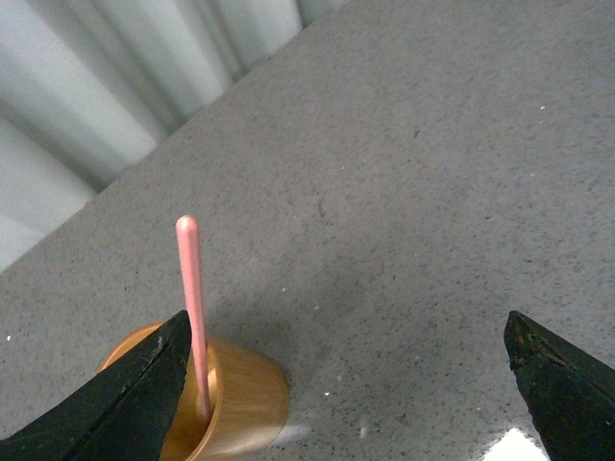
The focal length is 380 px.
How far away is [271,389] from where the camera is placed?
27.5 centimetres

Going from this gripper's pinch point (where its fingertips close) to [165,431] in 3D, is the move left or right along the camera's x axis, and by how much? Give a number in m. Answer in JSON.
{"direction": "left", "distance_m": 0.041}

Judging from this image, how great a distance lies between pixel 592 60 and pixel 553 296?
26.2 centimetres

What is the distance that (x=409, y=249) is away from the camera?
34.6 centimetres

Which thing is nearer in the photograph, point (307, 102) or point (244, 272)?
point (244, 272)

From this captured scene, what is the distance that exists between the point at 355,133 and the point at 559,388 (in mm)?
364

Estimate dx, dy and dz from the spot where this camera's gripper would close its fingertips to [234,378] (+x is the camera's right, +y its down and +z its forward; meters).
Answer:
(-0.049, 0.058, 0.114)

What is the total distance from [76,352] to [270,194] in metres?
0.250

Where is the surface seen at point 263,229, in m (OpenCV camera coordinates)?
(-0.045, -0.006, 0.389)

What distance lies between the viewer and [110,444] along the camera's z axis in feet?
0.218

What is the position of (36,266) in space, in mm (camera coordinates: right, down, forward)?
(-311, 36, 433)

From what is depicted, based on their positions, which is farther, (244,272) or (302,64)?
(302,64)

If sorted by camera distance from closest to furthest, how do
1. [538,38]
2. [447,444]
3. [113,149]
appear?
[447,444]
[538,38]
[113,149]

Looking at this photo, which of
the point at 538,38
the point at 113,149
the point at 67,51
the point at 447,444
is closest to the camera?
the point at 447,444

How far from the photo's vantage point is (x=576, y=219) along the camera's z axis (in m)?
0.325

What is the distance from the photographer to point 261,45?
1.743ft

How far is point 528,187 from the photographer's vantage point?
1.138ft

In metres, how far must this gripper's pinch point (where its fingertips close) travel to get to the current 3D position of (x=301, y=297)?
0.253

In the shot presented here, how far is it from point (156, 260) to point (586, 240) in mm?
402

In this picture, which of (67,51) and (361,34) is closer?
(67,51)

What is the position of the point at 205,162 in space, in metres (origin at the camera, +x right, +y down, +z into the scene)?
(-0.120, -0.085, 0.446)

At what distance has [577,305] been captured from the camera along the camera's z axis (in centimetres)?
29.7

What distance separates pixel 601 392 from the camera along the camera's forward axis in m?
0.070

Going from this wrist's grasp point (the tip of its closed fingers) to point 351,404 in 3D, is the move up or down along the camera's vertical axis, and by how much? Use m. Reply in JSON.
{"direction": "down", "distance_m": 0.113}

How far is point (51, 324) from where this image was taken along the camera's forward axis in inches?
15.57

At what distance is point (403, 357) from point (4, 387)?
38.8cm

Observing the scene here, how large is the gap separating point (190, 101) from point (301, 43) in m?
0.168
